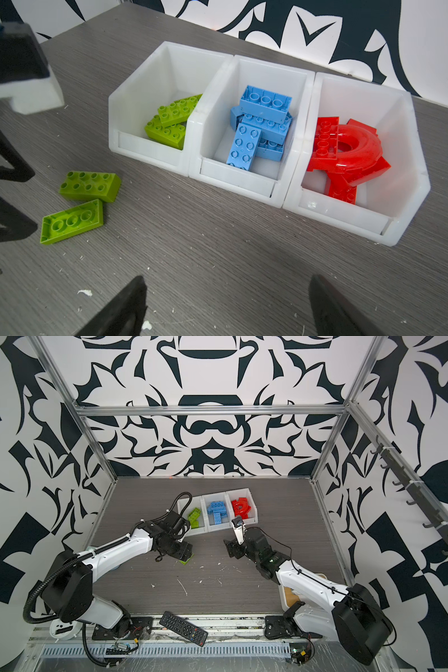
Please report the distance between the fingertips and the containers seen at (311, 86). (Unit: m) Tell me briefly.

About 0.250 meters straight-line.

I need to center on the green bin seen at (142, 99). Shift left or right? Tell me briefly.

My answer: left.

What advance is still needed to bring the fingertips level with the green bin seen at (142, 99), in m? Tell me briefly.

0.243 meters from the fingertips.

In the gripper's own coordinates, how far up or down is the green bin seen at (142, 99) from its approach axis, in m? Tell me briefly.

0.052 meters up in the wrist view.

